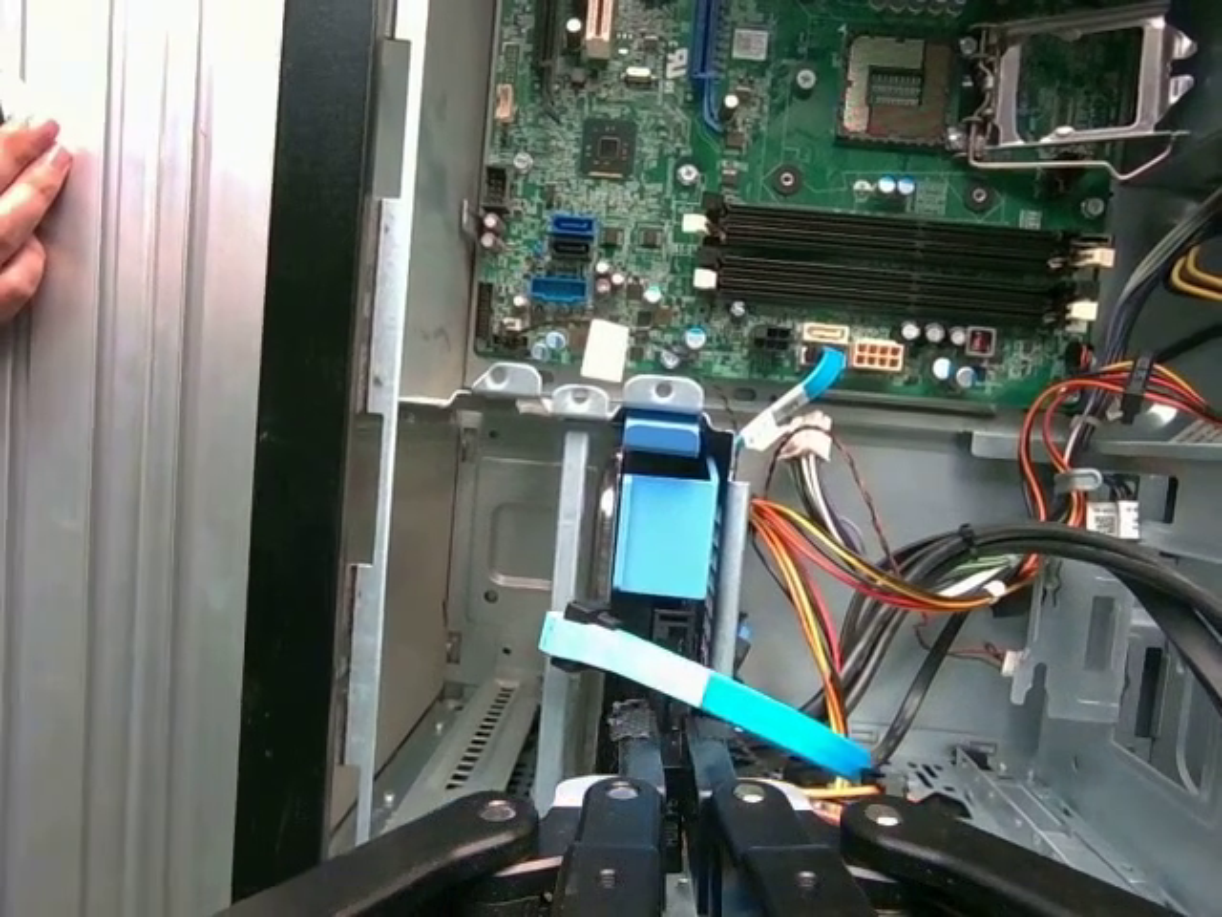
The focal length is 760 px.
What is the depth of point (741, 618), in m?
0.323
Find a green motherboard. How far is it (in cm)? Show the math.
Position in the image: (749, 172)
Edges: (485, 161), (1105, 210)
Apparent size = √((1105 - 485)² + (210 - 161)²) = 622 px
Real size ≈ 24.8 cm
Distance from the camera = focal length · real size / apparent size = 760 · 24.8 / 622 = 30.3 cm
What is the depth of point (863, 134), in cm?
29.8
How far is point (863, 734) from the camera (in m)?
0.319
